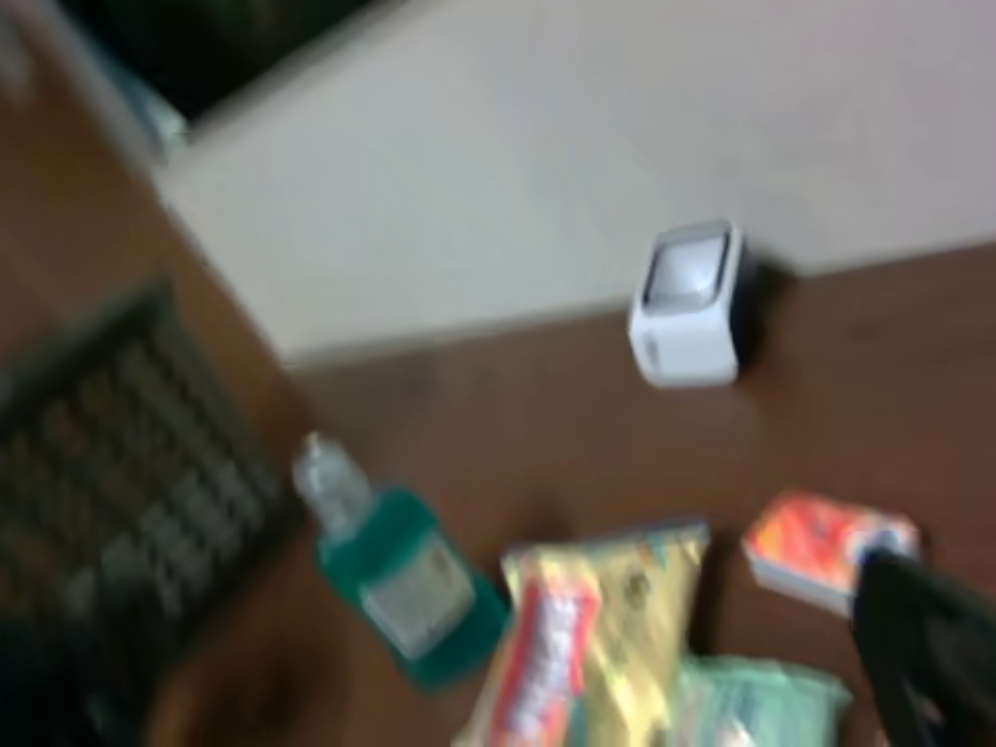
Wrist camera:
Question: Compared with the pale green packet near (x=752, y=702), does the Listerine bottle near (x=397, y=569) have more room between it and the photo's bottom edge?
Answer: yes

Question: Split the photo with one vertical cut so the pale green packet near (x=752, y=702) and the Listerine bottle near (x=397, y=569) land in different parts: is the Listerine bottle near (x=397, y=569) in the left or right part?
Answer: left

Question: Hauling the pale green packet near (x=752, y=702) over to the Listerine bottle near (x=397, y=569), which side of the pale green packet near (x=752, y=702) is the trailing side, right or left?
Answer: right

